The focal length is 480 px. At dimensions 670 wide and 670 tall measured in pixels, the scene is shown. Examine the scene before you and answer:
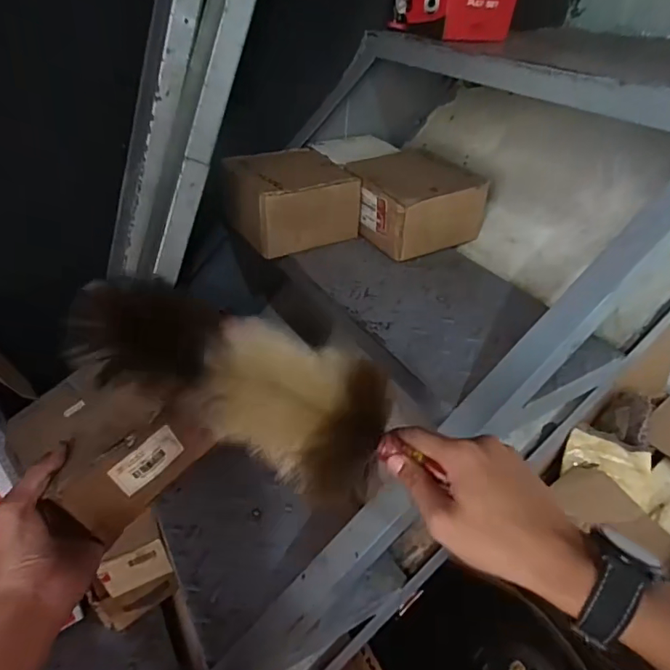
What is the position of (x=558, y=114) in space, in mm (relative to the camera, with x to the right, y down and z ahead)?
(371, -366, 796)

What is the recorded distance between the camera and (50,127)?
990 millimetres

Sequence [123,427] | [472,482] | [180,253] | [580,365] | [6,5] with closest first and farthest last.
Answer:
[472,482] → [123,427] → [580,365] → [180,253] → [6,5]

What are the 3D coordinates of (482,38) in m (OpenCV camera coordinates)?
(0.248, -0.497, 0.805)

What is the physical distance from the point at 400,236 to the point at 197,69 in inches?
14.00

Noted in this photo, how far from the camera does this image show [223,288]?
95.0cm

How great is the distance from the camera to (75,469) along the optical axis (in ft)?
1.378

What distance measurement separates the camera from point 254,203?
687 millimetres

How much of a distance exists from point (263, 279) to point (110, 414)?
1.882 ft

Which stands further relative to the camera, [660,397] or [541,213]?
[660,397]

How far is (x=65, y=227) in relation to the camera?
105.7 centimetres

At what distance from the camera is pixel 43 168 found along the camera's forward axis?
987 mm

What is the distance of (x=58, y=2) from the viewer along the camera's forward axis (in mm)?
1000

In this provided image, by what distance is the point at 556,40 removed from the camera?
40.08 inches

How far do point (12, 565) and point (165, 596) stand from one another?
0.556m

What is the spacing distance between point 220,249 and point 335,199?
274mm

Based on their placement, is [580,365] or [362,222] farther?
[362,222]

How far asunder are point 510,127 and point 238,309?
24.46 inches

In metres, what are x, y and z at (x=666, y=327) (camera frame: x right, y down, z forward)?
(0.745, -0.017, 1.080)

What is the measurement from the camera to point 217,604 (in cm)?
57.9

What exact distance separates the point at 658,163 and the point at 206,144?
631 millimetres

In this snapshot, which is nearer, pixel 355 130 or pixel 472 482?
pixel 472 482

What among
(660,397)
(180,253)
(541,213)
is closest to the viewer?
(180,253)
